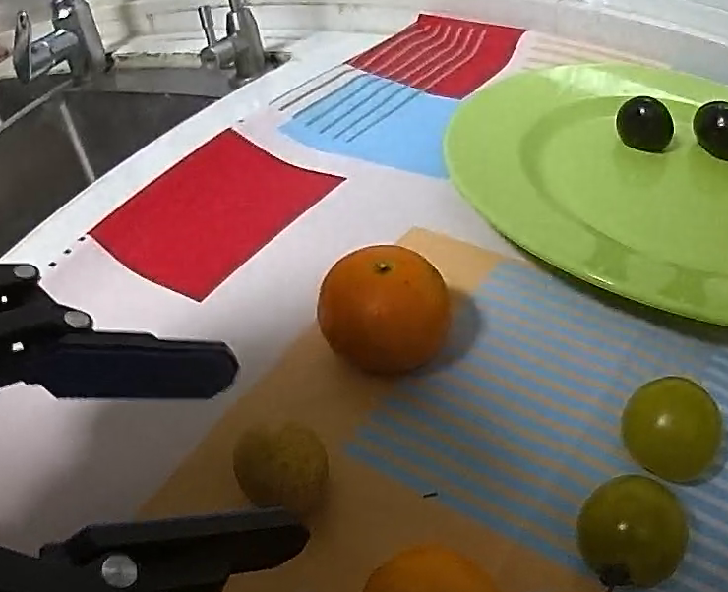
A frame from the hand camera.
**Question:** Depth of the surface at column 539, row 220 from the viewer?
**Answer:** ~22.1cm

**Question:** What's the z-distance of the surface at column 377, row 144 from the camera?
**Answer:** ~31.1cm

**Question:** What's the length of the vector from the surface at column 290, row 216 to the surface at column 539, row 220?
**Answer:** ~10.9cm

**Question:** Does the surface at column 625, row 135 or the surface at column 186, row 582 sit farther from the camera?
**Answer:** the surface at column 625, row 135

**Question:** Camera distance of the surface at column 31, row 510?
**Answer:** ~17.4cm

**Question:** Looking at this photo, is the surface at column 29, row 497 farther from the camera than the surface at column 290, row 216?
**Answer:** nope

